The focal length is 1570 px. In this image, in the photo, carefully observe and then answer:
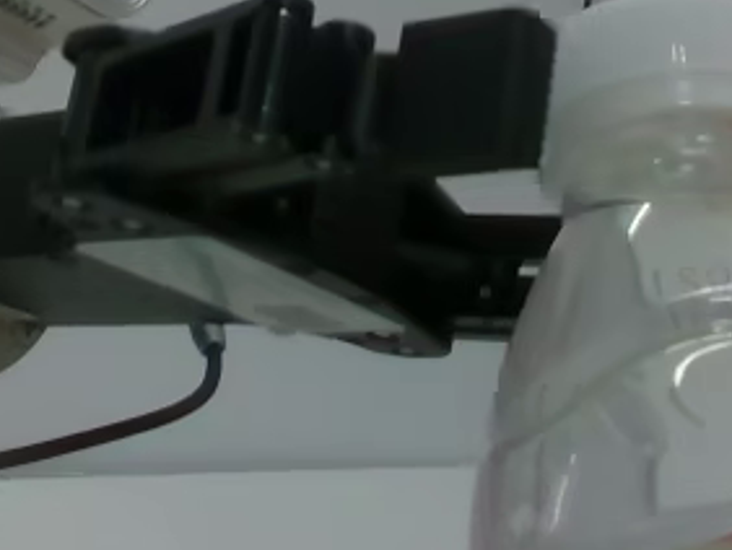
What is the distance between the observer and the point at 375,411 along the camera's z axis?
87.3cm

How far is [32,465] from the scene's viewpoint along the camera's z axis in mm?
821

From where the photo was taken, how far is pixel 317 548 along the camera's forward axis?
756 millimetres

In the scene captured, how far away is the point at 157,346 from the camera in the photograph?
2.697 ft

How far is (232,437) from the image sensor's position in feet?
2.783

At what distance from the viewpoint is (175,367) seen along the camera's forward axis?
828 mm

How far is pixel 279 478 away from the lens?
0.848m

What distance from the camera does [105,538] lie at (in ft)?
2.430

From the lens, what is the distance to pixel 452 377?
0.883 meters
